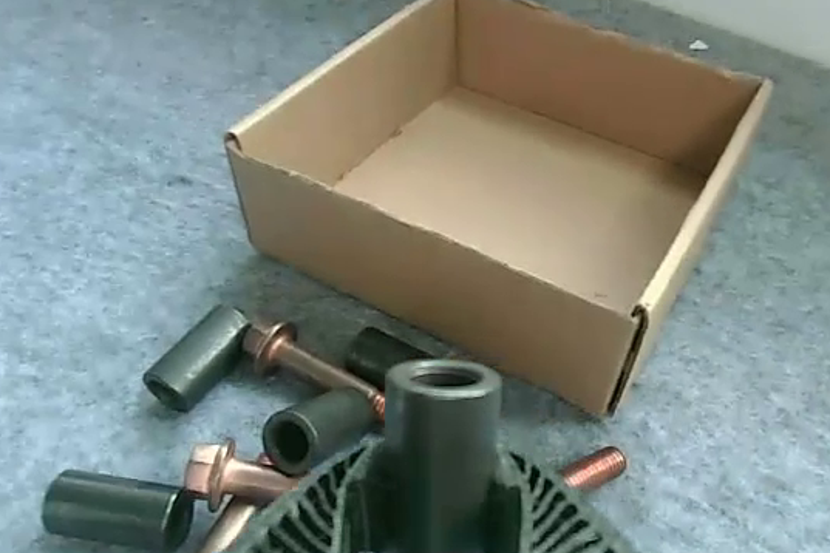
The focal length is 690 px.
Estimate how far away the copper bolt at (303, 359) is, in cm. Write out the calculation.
Actual size ≈ 4.5 cm
Edges: (244, 336), (373, 386)
Apparent size = √((373 − 244)² + (386 − 336)²) = 138 px
Depth = focal length × actual size / apparent size = 690 × 4.5 / 138 = 22.5 cm
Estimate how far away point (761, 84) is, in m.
0.28
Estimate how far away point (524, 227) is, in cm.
29.2
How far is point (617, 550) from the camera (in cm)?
9.5
